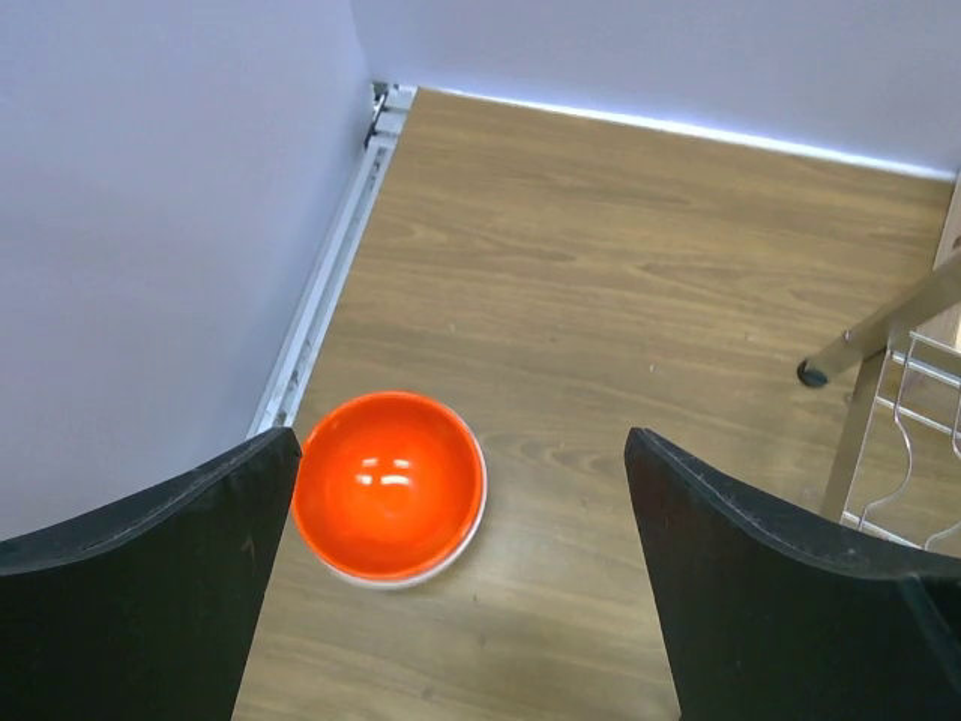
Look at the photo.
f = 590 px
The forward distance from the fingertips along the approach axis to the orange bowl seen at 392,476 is 0.104 metres.
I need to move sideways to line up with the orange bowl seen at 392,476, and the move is 0.052 metres left.
